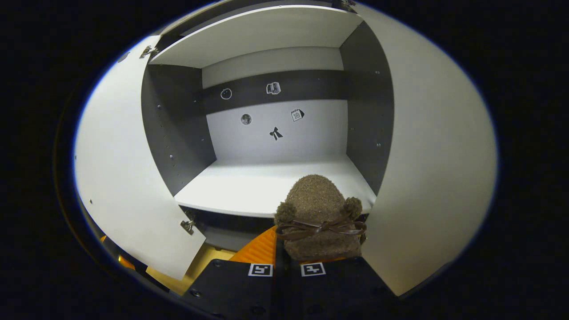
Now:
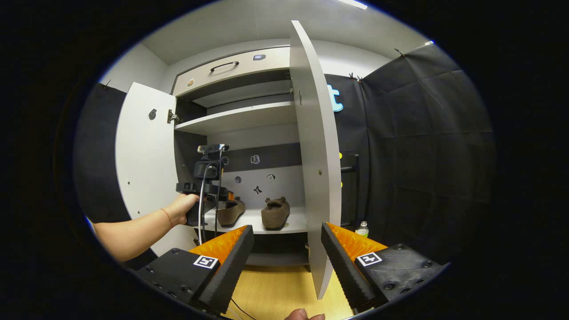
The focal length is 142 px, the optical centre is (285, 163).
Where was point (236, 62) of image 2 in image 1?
out of view
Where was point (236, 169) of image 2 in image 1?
[243, 103]
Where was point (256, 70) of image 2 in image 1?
out of view
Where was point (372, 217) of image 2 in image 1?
hidden
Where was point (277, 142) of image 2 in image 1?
[308, 65]
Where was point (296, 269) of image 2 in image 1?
hidden
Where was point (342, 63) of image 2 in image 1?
out of view
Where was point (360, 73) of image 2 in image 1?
out of view
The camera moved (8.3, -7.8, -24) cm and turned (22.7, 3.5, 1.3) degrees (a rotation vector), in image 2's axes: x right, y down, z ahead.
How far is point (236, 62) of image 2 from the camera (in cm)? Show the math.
Same point in image 1: out of view, so can't triangulate
Estimated depth ≈ 37.5 cm
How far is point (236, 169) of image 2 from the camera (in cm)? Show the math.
Same point in image 1: (243, 103)
Lens distortion: too large to triangulate
Estimated depth ≈ 72.4 cm
